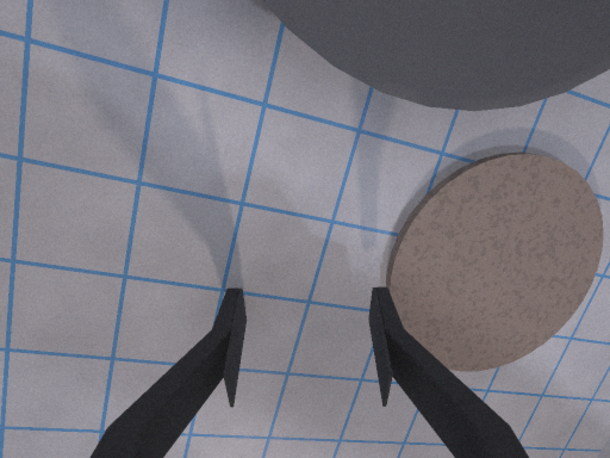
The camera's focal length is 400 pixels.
In the photo, the coaster @ (x=496, y=259) is found to the right of the gripper.
Moving straight along its axis, the tool tip reaches the level of the coaster @ (x=496, y=259) after 0.8 in.
Measured left/right from the fingertips, pixel (x=590, y=401) sits 5.4 in right.
For the fingertips to be even with pixel (x=591, y=243), the arm must advance 1.2 in.
